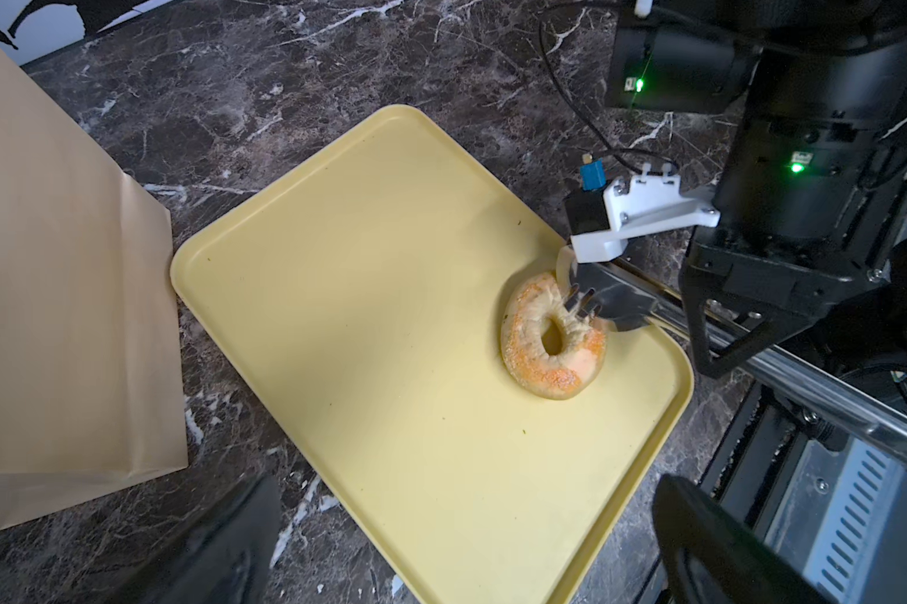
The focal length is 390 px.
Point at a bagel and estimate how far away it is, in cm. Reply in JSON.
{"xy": [556, 375], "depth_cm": 31.1}
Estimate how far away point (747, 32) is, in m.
0.17
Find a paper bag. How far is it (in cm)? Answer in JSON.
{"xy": [48, 367], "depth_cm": 19.5}
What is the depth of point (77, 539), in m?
0.26
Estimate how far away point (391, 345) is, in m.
0.33
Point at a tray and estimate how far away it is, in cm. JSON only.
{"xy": [347, 285], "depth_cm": 34.1}
